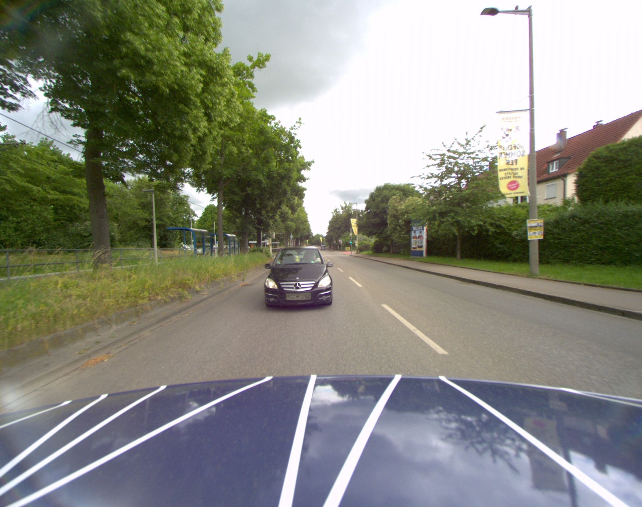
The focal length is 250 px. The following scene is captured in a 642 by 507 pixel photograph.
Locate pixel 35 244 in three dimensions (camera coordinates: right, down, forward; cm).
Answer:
(-2480, -82, 2103)

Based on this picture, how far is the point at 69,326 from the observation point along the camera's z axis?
390 centimetres

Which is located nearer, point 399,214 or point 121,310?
point 121,310

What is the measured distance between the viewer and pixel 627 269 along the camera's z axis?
1039 cm

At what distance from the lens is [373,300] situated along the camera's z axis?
774cm

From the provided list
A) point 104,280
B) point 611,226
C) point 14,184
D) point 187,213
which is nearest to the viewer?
point 104,280

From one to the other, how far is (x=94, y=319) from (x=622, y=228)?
17613 millimetres

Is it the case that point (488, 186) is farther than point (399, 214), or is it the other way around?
point (399, 214)

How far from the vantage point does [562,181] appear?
20726 mm

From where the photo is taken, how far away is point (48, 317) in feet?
12.3

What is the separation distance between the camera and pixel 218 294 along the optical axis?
8664 millimetres

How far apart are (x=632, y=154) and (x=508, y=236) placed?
246 inches

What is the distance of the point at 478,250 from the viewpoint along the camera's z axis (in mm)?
19645

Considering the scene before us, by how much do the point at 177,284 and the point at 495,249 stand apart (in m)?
19.3

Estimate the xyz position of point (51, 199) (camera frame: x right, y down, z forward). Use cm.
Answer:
(-2042, -410, 1832)

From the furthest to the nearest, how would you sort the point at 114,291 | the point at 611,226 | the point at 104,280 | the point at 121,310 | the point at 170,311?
the point at 611,226 → the point at 104,280 → the point at 170,311 → the point at 114,291 → the point at 121,310

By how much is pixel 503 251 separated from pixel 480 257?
3293 millimetres

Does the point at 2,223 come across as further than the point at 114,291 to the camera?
Yes

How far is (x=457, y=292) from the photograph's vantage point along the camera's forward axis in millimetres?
9109

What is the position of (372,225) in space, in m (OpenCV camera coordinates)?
(7.20, -3.95, 35.25)

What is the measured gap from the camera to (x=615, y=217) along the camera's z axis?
422 inches

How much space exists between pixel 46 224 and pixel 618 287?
108 feet

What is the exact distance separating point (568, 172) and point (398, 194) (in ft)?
50.6
